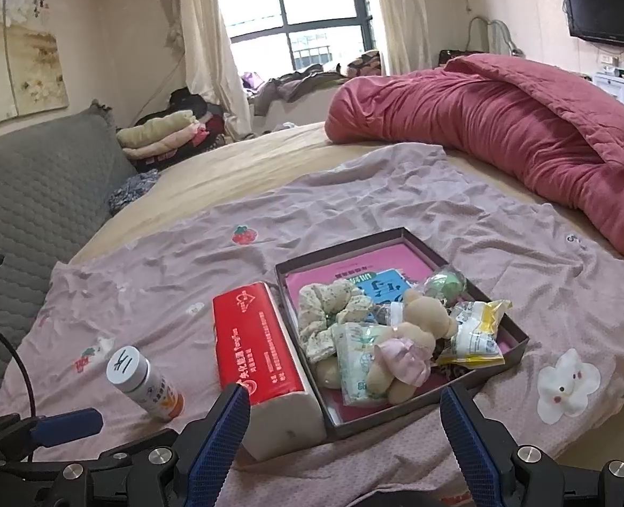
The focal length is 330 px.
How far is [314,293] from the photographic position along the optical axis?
386 mm

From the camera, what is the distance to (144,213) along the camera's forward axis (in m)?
1.153

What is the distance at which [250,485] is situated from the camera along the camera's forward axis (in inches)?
10.06

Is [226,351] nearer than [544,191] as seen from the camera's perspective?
Yes

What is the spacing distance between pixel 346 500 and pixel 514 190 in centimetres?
74.9

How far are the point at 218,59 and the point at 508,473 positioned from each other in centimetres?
307.3

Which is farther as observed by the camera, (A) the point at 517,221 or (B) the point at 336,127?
(B) the point at 336,127

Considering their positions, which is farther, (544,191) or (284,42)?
(284,42)

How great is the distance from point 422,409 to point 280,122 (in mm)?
3071

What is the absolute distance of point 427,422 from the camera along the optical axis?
26.6cm

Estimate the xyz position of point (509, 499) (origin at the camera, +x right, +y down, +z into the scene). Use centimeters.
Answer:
(4.7, 5.9, 5.3)

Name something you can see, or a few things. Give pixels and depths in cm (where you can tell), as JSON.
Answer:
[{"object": "grey headboard", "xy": [17, 191]}, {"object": "dark shallow box", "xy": [513, 344], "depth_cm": 31.1}, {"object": "red tissue pack", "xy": [260, 347], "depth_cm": 29.8}, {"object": "white-capped pill bottle", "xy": [140, 381], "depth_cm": 30.3}, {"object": "green tissue pack", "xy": [354, 362], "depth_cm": 28.6}, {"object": "pink dress", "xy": [409, 347], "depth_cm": 27.3}]

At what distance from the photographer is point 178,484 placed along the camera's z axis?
6.4cm

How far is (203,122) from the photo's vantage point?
2353 millimetres

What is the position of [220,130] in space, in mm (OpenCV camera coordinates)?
(-715, -953, 2356)

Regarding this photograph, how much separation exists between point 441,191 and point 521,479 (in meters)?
0.714

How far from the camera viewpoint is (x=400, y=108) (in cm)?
110.2

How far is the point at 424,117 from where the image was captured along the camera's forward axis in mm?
994
